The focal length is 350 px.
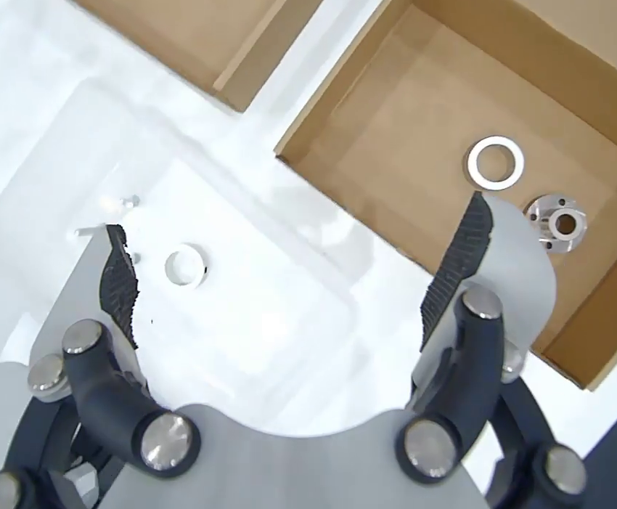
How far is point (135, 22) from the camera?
0.345 meters

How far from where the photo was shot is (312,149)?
34.1 centimetres

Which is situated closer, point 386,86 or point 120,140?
point 386,86

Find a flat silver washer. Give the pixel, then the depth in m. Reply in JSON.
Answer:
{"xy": [496, 163], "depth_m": 0.324}

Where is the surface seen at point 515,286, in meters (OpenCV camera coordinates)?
(0.051, 0.008, 0.087)

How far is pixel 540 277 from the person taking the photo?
0.286 feet

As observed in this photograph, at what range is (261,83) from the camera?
1.088ft

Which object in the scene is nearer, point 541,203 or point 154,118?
point 541,203

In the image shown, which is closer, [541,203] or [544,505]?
[544,505]

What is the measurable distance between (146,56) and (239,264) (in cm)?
24.9

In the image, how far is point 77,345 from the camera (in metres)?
0.077

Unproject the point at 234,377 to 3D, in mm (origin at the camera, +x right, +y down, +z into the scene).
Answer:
(-81, 130, 384)

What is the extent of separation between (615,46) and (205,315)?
455 mm

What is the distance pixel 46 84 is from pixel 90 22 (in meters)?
0.088

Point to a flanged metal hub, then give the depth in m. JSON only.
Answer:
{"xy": [557, 221], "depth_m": 0.311}

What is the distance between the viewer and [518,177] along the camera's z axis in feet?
1.021

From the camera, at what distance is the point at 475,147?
31.2cm

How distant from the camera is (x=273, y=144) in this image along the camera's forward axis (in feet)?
1.146

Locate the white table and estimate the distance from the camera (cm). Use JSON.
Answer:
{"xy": [37, 90], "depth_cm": 37.0}

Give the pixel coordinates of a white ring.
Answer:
(186, 264)

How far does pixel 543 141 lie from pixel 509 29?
0.109 metres
